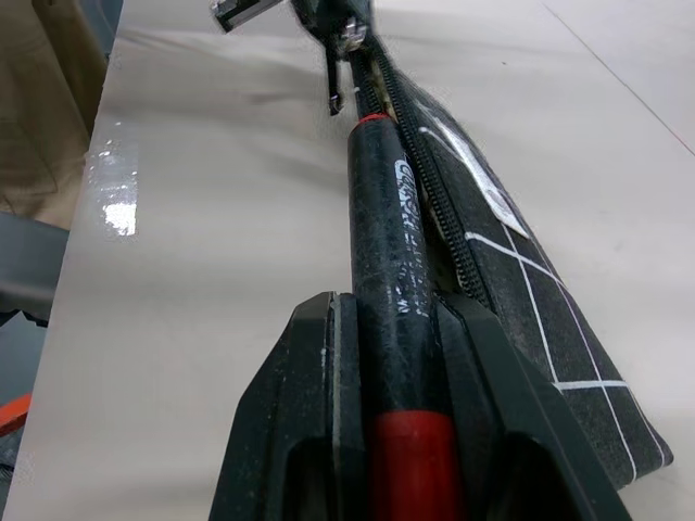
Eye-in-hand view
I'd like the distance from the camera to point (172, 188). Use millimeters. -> Point (172, 188) sits about 240 millimeters away.
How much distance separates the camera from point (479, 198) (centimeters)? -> Somewhere near 12.2 centimeters.
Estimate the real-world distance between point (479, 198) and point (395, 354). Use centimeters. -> That's roughly 6.5 centimeters.
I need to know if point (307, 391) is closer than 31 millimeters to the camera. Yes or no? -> No
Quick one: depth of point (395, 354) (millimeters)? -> Point (395, 354) sits about 75 millimeters away.
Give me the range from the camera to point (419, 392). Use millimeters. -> The depth is 70 millimeters.
